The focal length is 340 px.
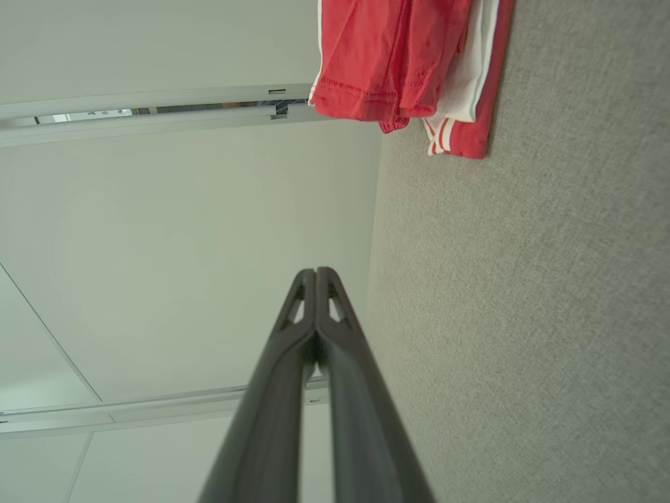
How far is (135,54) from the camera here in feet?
1.84

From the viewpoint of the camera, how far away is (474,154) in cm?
20.9

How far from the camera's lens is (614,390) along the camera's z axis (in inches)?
5.99

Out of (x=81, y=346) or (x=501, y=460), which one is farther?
(x=81, y=346)

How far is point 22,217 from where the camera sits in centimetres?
65.9

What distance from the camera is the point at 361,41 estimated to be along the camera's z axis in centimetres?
22.4

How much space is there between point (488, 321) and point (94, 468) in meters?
1.27

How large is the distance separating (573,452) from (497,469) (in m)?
0.08

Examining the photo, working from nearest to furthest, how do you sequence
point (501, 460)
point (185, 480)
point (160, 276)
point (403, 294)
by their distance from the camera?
point (501, 460)
point (403, 294)
point (160, 276)
point (185, 480)

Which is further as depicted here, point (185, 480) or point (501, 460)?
point (185, 480)

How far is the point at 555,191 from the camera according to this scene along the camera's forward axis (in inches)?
6.61

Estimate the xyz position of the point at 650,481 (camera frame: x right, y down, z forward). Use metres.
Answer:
(0.124, 0.091, 0.141)

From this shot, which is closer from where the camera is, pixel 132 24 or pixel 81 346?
pixel 132 24

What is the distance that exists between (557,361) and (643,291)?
0.06 metres

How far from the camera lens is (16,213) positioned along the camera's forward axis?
0.65 meters

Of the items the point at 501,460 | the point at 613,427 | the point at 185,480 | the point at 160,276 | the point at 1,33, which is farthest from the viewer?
the point at 185,480

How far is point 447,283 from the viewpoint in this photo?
0.27 metres

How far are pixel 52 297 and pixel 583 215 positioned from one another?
1.01m

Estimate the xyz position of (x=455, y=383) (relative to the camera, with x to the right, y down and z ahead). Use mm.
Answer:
(92, 102, 277)

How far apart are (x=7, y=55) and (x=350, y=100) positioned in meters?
0.65

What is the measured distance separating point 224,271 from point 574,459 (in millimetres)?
790

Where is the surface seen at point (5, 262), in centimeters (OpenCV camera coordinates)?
(-73.5, 2.5, 70.5)

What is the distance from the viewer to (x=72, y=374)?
0.94 metres
